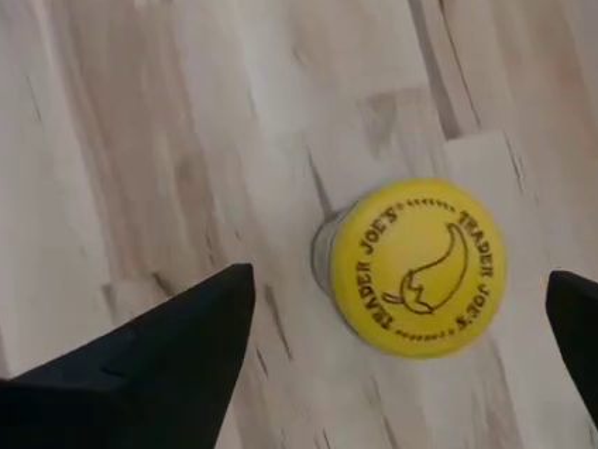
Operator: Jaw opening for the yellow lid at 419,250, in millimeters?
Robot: 47 mm, roughly.
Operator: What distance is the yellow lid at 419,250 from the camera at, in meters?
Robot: I'd estimate 0.121 m.
